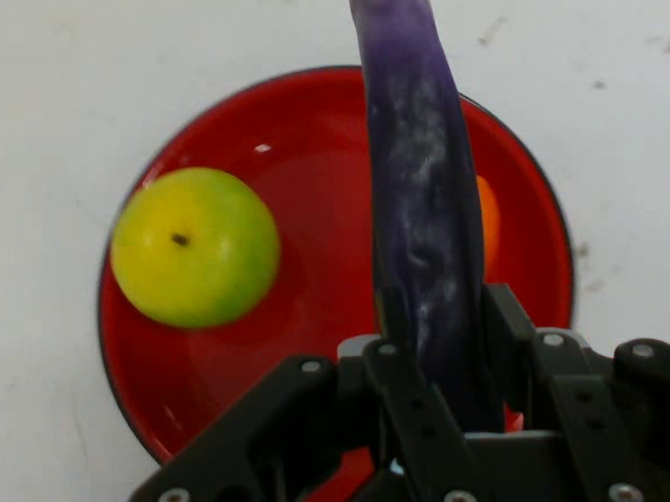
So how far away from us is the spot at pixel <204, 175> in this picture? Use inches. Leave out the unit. 13.5
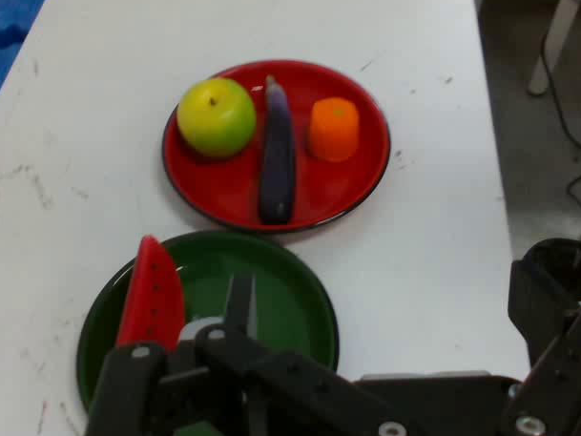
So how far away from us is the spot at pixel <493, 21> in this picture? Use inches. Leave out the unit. 73.3
